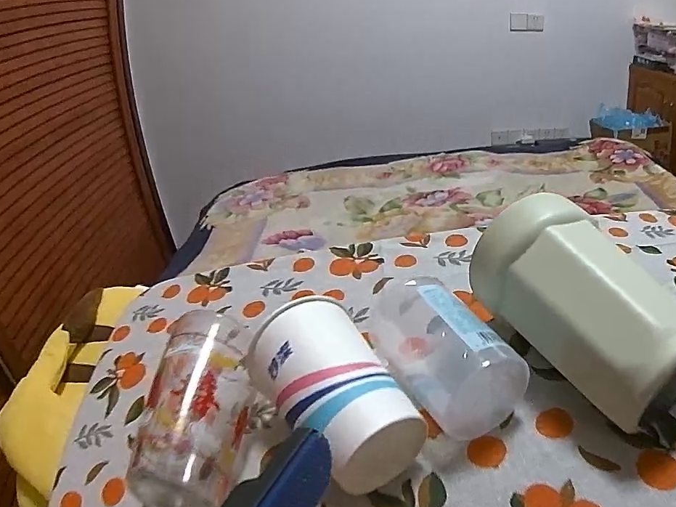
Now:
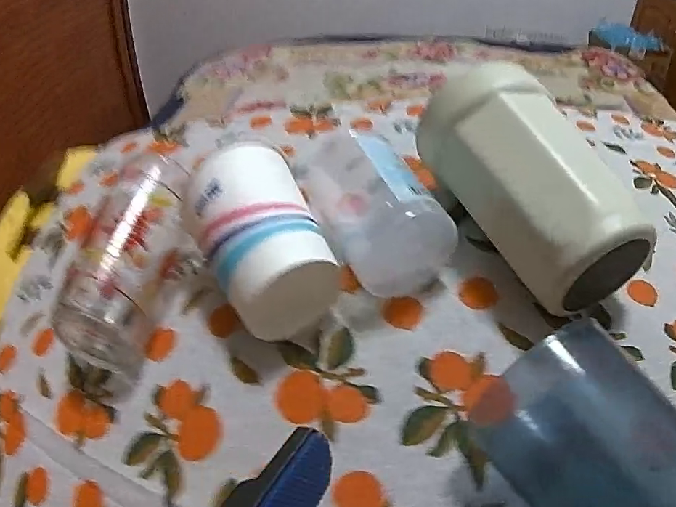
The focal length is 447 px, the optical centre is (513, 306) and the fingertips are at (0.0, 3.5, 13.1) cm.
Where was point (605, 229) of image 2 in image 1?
[670, 350]
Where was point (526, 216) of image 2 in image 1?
[594, 349]
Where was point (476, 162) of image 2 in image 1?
[536, 299]
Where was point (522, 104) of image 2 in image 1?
[568, 234]
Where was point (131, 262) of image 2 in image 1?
[203, 421]
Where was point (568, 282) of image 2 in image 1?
[643, 405]
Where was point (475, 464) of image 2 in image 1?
out of view
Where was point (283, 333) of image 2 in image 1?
[374, 486]
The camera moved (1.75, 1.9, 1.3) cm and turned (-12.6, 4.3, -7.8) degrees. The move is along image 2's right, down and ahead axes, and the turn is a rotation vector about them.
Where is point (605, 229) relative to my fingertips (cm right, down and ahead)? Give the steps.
Same point in image 1: (670, 350)
Lens distortion: too large to triangulate
Depth by eye ≈ 19.1 cm
Right of the camera = (x − centre x) × depth ÷ focal length = (605 − 513) × 19.1 ÷ 447 = 3.9 cm
Down from the camera = (y − centre y) × depth ÷ focal length = (229 − 306) × 19.1 ÷ 447 = -3.3 cm
From the fingertips = (right, down, depth) − fingertips = (3.9, -3.3, 19.1) − (0.0, 3.5, 13.1) = (3.9, -6.8, 6.0) cm
Between the fingers? no
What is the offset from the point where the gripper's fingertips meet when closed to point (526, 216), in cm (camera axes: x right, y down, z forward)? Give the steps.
Same point in image 1: (594, 349)
Lens distortion: small
With the camera's turn undone = (594, 349) rotated by (12.6, -4.3, 7.8) degrees = (560, 259)
Parallax in y = 259 − 216 = 43 px
Pixels from centre = 259 − 306 = -47 px
Depth = (focal length × move down − pixels from centre × move ahead) ÷ parallax = (447 × 1.9 − (-47) × 1.3) ÷ 43 = (849.3 − (-61.1)) ÷ 43 = 910.4 ÷ 43 = 21.2 cm
Right of the camera = (x − centre x) × depth ÷ focal length = (526 − 513) × 21.2 ÷ 447 = 0.6 cm
Down from the camera = (y − centre y) × depth ÷ focal length = (216 − 306) × 21.2 ÷ 447 = -4.3 cm
From the fingertips = (right, down, depth) − fingertips = (0.6, -4.3, 21.2) − (0.0, 3.5, 13.1) = (0.6, -7.8, 8.1) cm
Between the fingers? no
